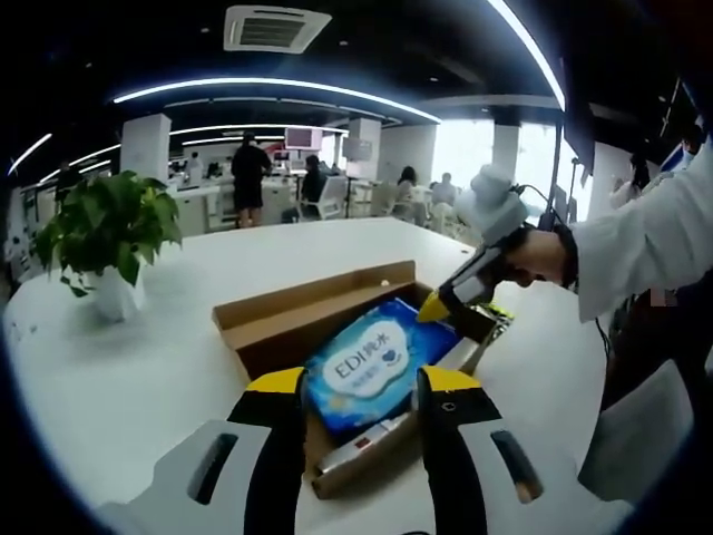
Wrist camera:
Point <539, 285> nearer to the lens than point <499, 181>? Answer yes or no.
no
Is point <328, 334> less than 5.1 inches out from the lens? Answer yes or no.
no
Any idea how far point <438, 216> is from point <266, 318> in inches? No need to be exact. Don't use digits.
one hundred fifty-one inches
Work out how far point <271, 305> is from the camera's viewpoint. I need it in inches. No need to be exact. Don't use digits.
fifteen inches
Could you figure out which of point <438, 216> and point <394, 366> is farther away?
point <438, 216>
